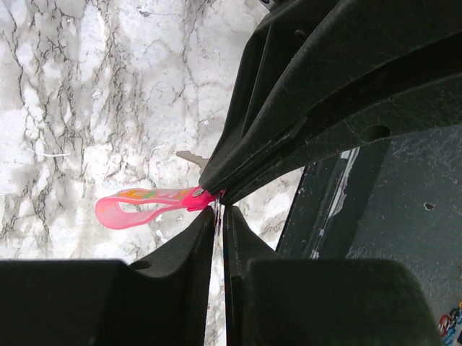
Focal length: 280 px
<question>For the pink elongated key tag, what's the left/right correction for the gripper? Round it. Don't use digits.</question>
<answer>Seven centimetres left</answer>
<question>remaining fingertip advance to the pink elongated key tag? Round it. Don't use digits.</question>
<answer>Two centimetres</answer>
